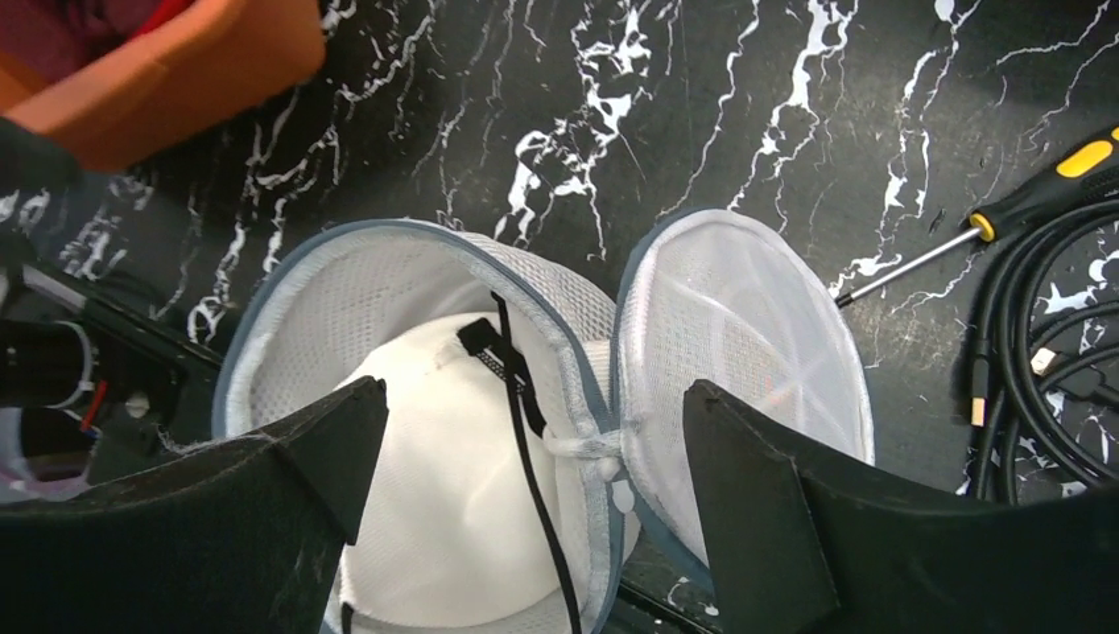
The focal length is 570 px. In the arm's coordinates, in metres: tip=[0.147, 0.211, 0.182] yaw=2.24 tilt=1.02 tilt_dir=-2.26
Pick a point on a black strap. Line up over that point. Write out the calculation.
Black strap: pixel (519, 396)
Where the gripper would land: (579, 389)
Offset right in the picture ≈ -0.055 m
Offset up in the picture ≈ -0.004 m
Picture right, in the arm's axes = (cos(yaw), sin(yaw)) = (cos(2.24), sin(2.24)) = (-0.620, 0.784)
Picture up, in the arm's axes = (-sin(yaw), cos(yaw)) = (-0.784, -0.620)
Move = offset right × picture right + offset up × picture up = -0.055 × (-0.620, 0.784) + (-0.004) × (-0.784, -0.620) = (0.037, -0.041) m
New position = tip + move = (0.147, 0.211) + (0.037, -0.041) = (0.184, 0.170) m
Length of the move = √(0.037² + (-0.041)²) = 0.055 m
Lined up before the move (within 0.02 m)? 0.055 ≥ 0.02, so no
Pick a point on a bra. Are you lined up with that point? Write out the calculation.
Bra: pixel (442, 509)
Where the gripper would land: (579, 389)
Offset right in the picture ≈ -0.083 m
Offset up in the picture ≈ -0.055 m
Picture right, in the arm's axes = (cos(yaw), sin(yaw)) = (cos(2.24), sin(2.24)) = (-0.620, 0.784)
Picture up, in the arm's axes = (-sin(yaw), cos(yaw)) = (-0.784, -0.620)
Move = offset right × picture right + offset up × picture up = -0.083 × (-0.620, 0.784) + (-0.055) × (-0.784, -0.620) = (0.095, -0.031) m
New position = tip + move = (0.147, 0.211) + (0.095, -0.031) = (0.242, 0.180) m
Length of the move = √(0.095² + (-0.031)²) = 0.100 m
Lined up (within 0.02 m)? 0.100 ≥ 0.02, so no
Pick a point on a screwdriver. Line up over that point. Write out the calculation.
Screwdriver: pixel (982, 222)
Where the gripper would land: (579, 389)
Offset right in the picture ≈ 0.159 m
Offset up in the picture ≈ 0.073 m
Picture right, in the arm's axes = (cos(yaw), sin(yaw)) = (cos(2.24), sin(2.24)) = (-0.620, 0.784)
Picture up, in the arm's axes = (-sin(yaw), cos(yaw)) = (-0.784, -0.620)
Move = offset right × picture right + offset up × picture up = 0.159 × (-0.620, 0.784) + 0.073 × (-0.784, -0.620) = (-0.156, 0.079) m
New position = tip + move = (0.147, 0.211) + (-0.156, 0.079) = (-0.009, 0.290) m
Length of the move = √((-0.156)² + 0.079²) = 0.175 m
Lined up before the move (within 0.02 m)? 0.175 ≥ 0.02, so no
